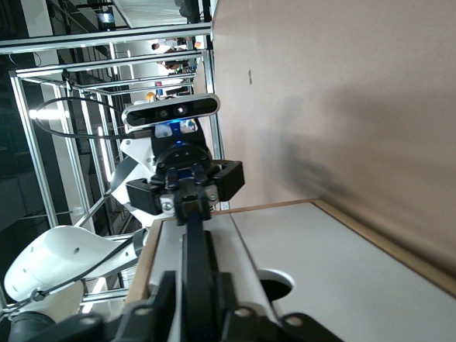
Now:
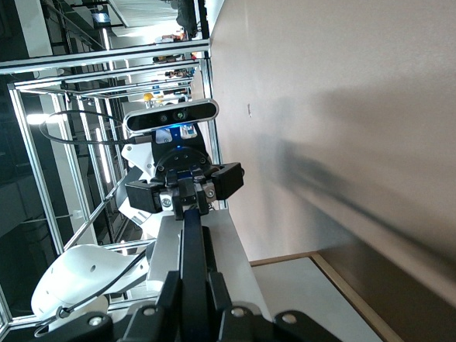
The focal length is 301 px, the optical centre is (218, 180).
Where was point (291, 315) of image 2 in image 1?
on the gripper
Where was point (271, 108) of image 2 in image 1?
[272, 61]
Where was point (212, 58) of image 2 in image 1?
[213, 41]
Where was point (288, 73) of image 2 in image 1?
[289, 10]
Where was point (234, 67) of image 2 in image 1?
[235, 37]
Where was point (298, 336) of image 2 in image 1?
on the gripper
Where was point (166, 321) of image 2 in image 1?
on the gripper
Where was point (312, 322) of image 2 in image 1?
on the gripper
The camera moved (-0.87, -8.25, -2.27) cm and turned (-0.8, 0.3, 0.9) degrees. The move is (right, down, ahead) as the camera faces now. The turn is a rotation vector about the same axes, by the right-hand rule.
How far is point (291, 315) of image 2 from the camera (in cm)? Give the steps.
Match in image 1: it moves with the camera, so can't triangulate
Depth by eye ≈ 11.4 cm
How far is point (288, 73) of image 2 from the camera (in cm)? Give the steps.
Match in image 1: (289, 10)
Lens distortion: small
With the camera's turn undone = (289, 10) rotated by (0.8, -0.3, -0.9) degrees = (285, 4)
Disparity in y = 4 − 73 = -69 px
Pixels from centre = 4 − 180 = -176 px
Depth = (focal length × move down − pixels from centre × move ahead) ÷ disparity = (301 × (-8.25) − (-176) × (-2.27)) ÷ (-69) = (-2483.25 − 399.52) ÷ (-69) = -2882.77 ÷ (-69) = 41.8 cm
